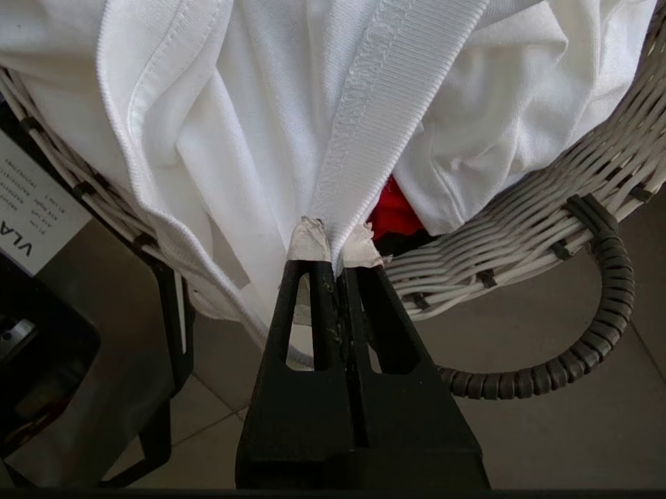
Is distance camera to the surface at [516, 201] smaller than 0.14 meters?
no
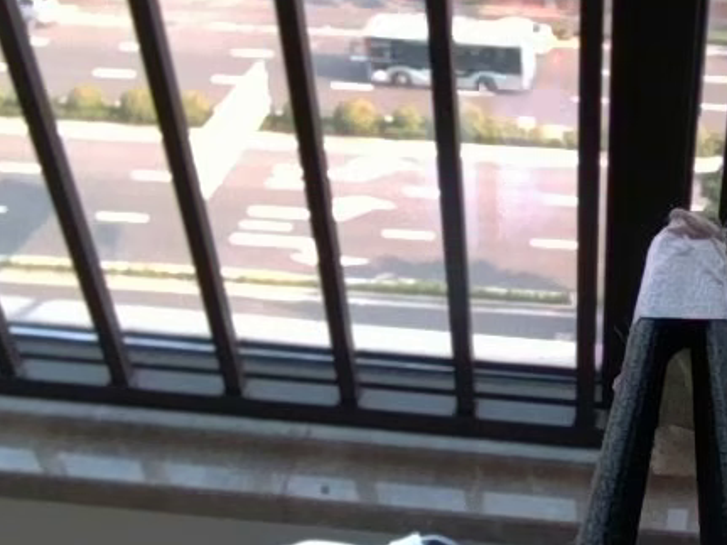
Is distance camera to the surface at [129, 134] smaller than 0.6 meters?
no
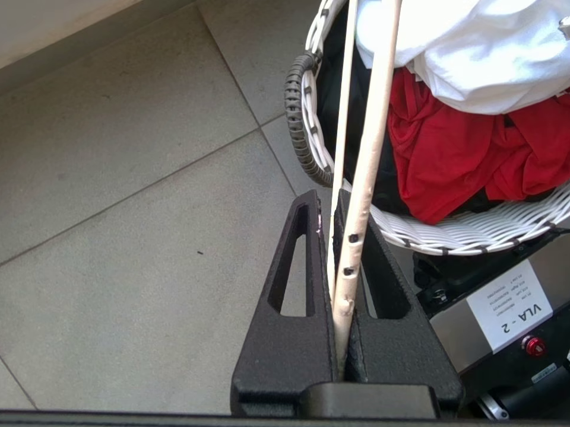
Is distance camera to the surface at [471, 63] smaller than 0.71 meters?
yes
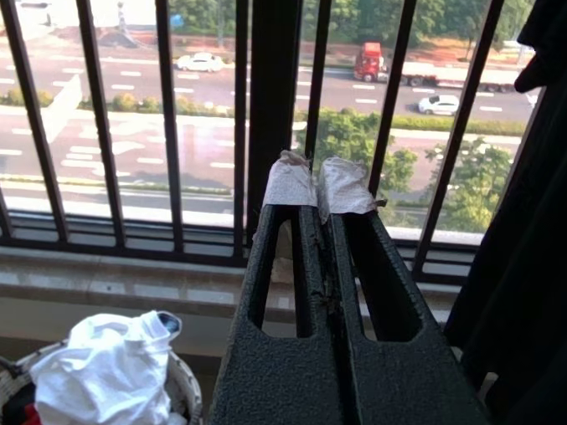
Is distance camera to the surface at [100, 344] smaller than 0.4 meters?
no
